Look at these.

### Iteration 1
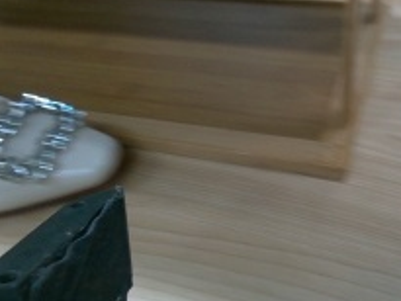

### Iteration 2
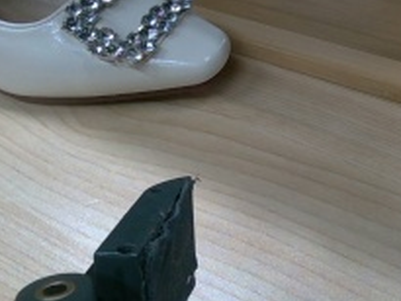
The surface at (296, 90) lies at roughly 20.9 cm from the camera.
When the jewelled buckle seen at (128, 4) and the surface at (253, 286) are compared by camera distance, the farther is the jewelled buckle seen at (128, 4).
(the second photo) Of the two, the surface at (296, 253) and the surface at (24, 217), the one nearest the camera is the surface at (296, 253).

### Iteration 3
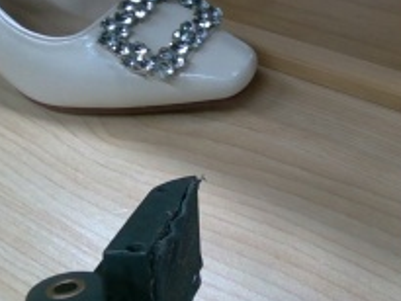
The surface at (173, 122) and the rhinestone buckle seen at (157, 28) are 4.4 cm apart.
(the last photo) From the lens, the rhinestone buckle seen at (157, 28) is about 20.1 cm away.
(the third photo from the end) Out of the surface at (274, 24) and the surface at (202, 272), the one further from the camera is the surface at (274, 24).
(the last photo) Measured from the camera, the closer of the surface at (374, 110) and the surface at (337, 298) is the surface at (337, 298).
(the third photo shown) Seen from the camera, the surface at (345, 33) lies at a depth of 24.5 cm.
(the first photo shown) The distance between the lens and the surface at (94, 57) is 37.9 cm.
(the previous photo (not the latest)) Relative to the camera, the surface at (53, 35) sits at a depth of 19.6 cm.
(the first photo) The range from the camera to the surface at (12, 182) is 23.9 cm.
